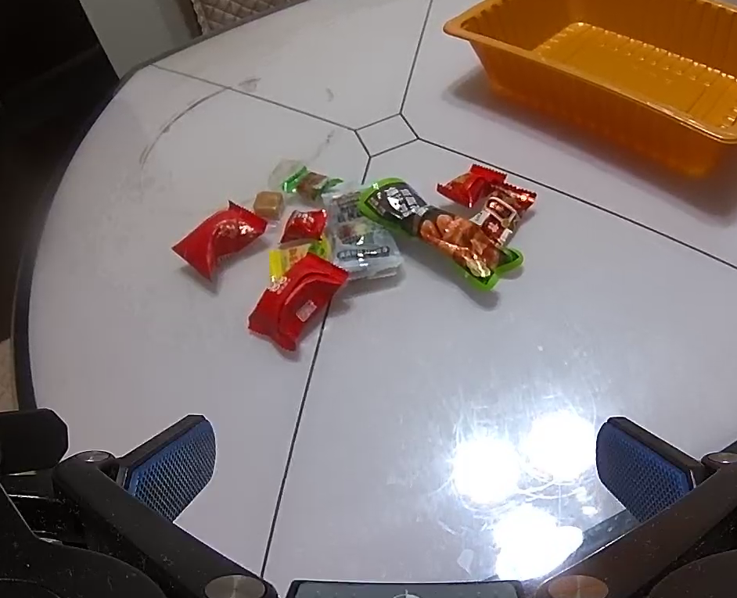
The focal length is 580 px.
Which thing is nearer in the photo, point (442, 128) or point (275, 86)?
point (442, 128)

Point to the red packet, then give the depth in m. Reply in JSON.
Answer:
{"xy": [298, 299], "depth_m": 0.380}

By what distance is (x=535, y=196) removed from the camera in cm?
40.4

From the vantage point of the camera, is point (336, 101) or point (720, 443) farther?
point (336, 101)

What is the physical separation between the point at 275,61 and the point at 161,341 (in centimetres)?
38.1

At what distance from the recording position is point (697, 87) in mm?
457

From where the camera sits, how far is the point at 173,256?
0.47m

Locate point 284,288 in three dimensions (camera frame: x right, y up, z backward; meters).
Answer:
(-0.055, 0.007, -0.383)

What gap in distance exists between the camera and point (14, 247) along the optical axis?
178.0cm

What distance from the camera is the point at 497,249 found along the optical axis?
1.240ft

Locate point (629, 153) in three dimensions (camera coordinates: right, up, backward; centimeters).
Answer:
(21.0, 11.7, -42.9)

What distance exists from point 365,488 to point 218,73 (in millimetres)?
536

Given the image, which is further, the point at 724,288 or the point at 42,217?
the point at 42,217

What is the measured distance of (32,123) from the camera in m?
2.33

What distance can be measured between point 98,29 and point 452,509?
159.3 cm

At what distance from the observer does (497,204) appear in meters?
0.40

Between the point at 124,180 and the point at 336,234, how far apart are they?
29.0 cm

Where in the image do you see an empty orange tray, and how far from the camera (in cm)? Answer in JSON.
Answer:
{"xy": [622, 54], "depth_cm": 51.1}

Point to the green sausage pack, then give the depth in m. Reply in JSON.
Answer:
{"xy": [447, 234], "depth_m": 0.378}

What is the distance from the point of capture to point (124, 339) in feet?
1.42
